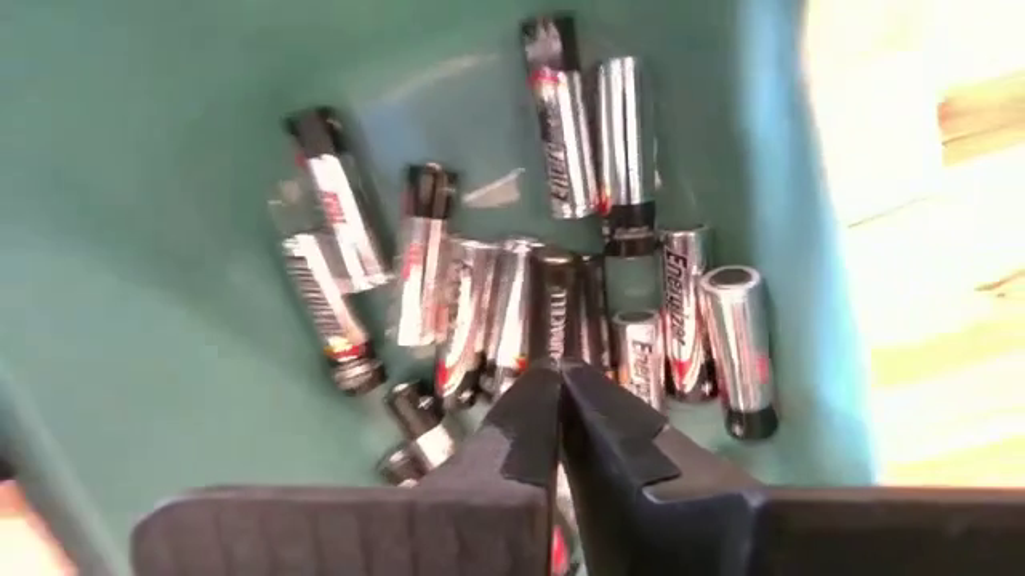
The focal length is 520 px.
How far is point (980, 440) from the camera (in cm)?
15.6
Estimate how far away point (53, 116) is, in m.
0.136
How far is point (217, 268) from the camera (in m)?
0.152
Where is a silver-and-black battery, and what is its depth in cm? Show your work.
Position in the image: (546, 32)
Edges: (538, 120), (586, 113)
Size in the image = √((586 - 538)² + (120 - 113)²) = 49 px
Physical size ≈ 1.2 cm
Distance = focal length · physical size / size in the image = 520 · 1.2 / 49 = 12.7 cm
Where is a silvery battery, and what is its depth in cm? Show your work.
Position in the image: (635, 325)
Edges: (619, 363), (663, 359)
Size in the image = √((663 - 619)² + (363 - 359)²) = 44 px
Physical size ≈ 1.2 cm
Distance = focal length · physical size / size in the image = 520 · 1.2 / 44 = 14.2 cm
